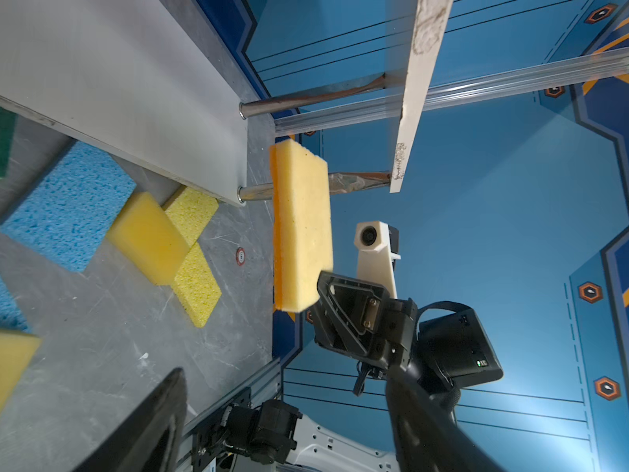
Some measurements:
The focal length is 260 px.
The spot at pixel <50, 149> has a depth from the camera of 0.238m.
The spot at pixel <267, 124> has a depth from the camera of 0.805m.
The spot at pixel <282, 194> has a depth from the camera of 0.191m.
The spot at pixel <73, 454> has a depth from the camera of 0.255m.
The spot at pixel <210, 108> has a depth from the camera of 0.403m.
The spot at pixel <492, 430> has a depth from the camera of 0.700m.
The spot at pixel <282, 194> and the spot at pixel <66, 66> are 0.213m apart.
